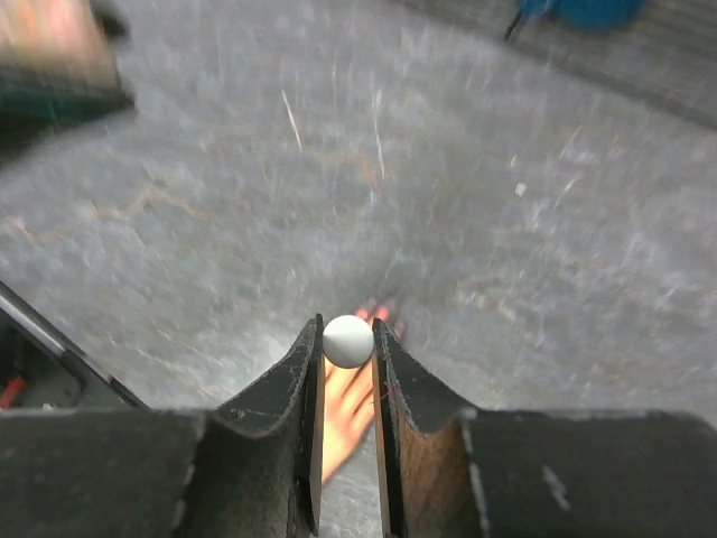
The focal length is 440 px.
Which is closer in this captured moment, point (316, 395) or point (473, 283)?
point (316, 395)

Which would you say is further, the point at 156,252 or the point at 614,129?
the point at 156,252

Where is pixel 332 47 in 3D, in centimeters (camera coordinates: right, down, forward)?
(-2.5, -22.9, 44.9)

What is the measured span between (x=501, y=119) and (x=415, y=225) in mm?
126

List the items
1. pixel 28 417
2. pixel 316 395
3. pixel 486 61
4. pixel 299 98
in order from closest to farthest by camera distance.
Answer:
pixel 28 417
pixel 316 395
pixel 486 61
pixel 299 98

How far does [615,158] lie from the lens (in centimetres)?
37.2

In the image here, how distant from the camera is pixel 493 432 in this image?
34 millimetres

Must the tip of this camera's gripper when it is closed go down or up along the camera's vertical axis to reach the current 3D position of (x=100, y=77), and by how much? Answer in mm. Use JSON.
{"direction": "up", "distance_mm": 75}

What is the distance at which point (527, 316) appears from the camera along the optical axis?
0.363 metres

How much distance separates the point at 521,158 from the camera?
15.28 inches

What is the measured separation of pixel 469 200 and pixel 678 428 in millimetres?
372

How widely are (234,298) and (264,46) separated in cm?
27.1

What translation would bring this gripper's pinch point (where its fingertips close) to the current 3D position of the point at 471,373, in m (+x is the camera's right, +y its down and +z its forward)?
(0.097, 0.065, 0.214)

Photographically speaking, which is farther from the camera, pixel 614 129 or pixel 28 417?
pixel 614 129

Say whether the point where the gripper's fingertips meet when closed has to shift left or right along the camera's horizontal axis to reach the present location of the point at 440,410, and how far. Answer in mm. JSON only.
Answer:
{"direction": "right", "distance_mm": 17}

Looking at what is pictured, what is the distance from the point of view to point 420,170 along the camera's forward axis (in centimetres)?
40.5

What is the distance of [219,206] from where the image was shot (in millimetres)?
441

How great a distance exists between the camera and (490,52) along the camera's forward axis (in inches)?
16.25

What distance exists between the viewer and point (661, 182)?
1.184ft

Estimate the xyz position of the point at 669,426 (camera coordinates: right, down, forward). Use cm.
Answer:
(2.5, 1.2, 3.5)

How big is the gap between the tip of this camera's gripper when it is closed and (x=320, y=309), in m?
0.253

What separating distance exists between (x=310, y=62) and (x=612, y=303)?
364mm

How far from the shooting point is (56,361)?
0.437 m

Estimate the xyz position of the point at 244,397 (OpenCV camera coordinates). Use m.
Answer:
(-0.022, 0.025, 0.085)

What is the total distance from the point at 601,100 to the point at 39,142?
0.416 metres

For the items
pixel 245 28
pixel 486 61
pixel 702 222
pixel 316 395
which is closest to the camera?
pixel 316 395

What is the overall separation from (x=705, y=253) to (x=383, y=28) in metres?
0.354
